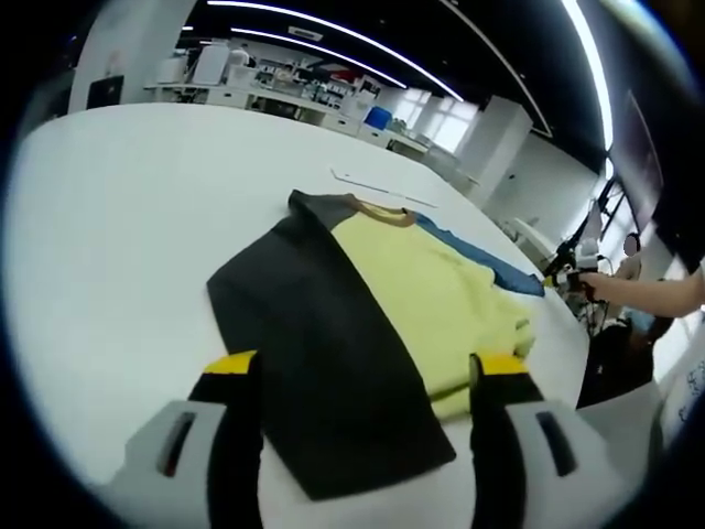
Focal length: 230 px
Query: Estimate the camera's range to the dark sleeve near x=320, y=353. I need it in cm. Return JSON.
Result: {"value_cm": 14.2}
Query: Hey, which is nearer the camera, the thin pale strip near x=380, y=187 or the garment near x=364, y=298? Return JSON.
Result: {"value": "garment"}
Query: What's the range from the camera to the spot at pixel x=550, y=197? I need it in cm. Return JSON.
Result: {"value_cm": 361.3}
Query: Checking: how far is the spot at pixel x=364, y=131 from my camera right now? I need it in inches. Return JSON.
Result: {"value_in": 86.6}
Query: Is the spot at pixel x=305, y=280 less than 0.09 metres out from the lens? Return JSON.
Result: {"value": false}
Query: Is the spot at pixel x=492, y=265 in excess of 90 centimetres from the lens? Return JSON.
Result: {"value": false}
